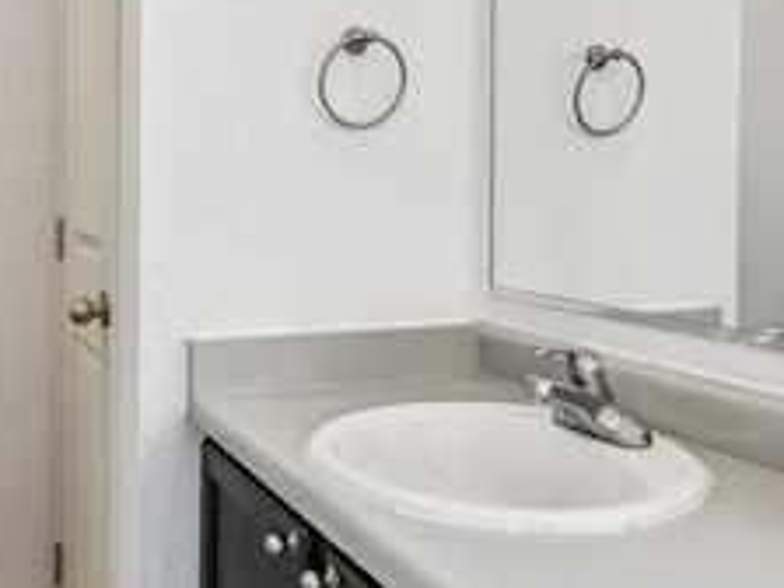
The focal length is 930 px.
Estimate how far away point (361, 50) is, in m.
1.565
